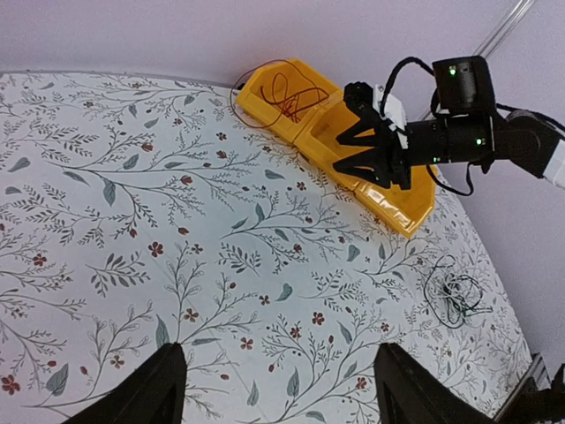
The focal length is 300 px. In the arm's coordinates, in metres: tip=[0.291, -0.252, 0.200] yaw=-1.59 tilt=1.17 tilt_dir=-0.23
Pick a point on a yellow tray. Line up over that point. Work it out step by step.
Yellow tray: pixel (391, 203)
Spot straight below the gripper: (186, 386)
Offset right in the picture ≈ 0.264 m
Offset up in the picture ≈ 0.271 m
Picture right, in the arm's axes = (cos(yaw), sin(yaw)) = (cos(-1.59), sin(-1.59)) = (-0.019, -1.000)
Picture up, in the arm's axes = (-sin(yaw), cos(yaw)) = (1.000, -0.019)
Move = offset right × picture right + offset up × picture up = 0.264 × (-0.019, -1.000) + 0.271 × (1.000, -0.019) = (0.266, -0.269) m
Goal = tip + move = (0.291, -0.252) + (0.266, -0.269) = (0.557, -0.521) m
Distance to move = √(0.266² + (-0.269)²) = 0.378 m
Lined up already (within 0.02 m)? 0.378 ≥ 0.02, so no
